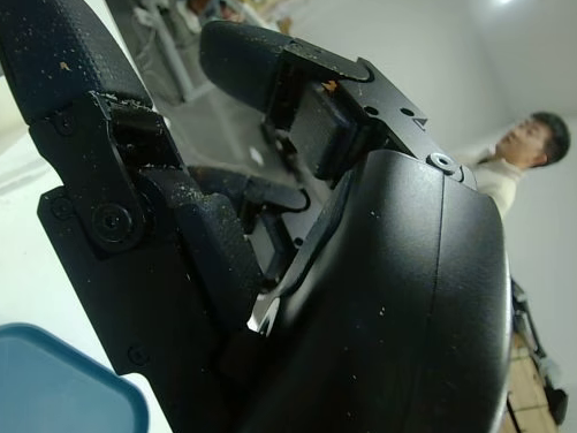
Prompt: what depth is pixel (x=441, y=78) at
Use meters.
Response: 3.083 m

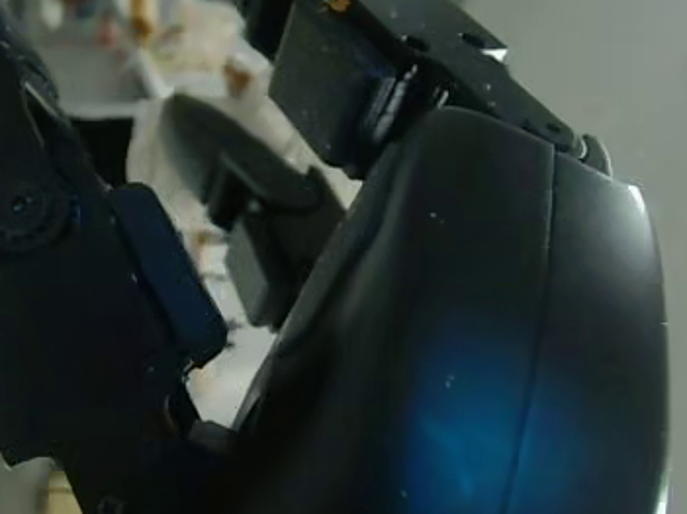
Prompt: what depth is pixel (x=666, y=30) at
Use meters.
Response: 2.063 m

